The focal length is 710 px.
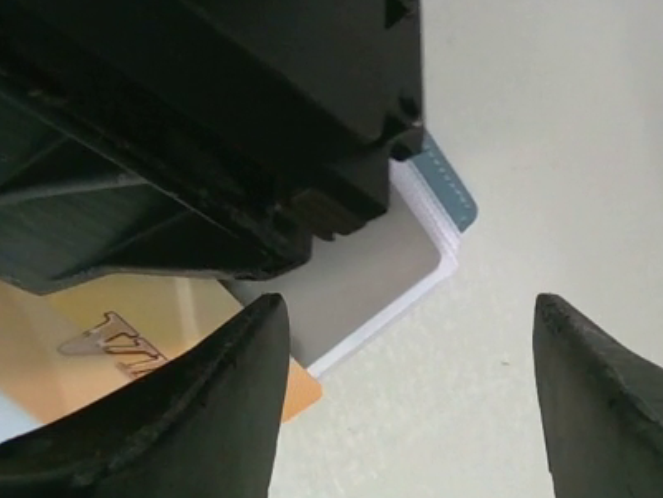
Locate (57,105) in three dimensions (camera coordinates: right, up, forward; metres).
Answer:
(-0.027, 0.015, 0.074)

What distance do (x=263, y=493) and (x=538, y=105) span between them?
0.143 meters

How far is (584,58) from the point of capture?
0.709ft

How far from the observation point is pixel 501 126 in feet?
0.688

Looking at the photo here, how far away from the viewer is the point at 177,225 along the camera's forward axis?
0.114 m

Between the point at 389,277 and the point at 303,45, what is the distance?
126 millimetres

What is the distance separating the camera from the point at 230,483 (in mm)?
107

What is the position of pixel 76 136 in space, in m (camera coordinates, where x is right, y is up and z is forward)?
(-0.026, 0.012, 0.077)

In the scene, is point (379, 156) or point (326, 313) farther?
point (326, 313)

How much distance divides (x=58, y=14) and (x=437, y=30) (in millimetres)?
151

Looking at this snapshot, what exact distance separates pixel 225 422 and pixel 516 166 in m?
0.142

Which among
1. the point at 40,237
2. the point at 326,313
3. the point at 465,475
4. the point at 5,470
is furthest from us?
the point at 465,475

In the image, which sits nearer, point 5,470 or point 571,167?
point 5,470

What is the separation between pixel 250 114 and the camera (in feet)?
0.220

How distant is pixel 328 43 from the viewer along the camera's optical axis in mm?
70

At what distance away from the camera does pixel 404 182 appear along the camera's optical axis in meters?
0.184

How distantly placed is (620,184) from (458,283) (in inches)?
2.77

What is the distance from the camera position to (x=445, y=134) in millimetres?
203

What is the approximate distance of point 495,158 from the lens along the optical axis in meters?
0.211

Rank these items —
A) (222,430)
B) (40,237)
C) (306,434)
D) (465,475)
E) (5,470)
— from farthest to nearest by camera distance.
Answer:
(465,475) > (306,434) > (40,237) > (222,430) > (5,470)

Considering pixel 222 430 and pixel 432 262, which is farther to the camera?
pixel 432 262

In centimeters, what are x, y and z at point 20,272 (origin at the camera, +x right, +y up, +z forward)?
(-5.7, -0.4, 14.0)

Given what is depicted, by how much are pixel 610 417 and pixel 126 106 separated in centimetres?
6.8
